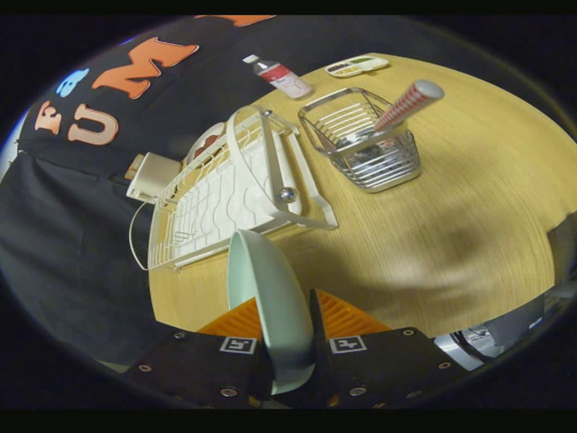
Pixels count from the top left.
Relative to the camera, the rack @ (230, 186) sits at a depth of 372 mm.
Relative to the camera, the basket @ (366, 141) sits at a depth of 135 mm.
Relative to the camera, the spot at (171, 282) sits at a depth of 441 mm.
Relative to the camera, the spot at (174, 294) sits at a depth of 416 mm.
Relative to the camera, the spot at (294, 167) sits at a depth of 286 mm.
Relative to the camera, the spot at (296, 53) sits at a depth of 369 mm.
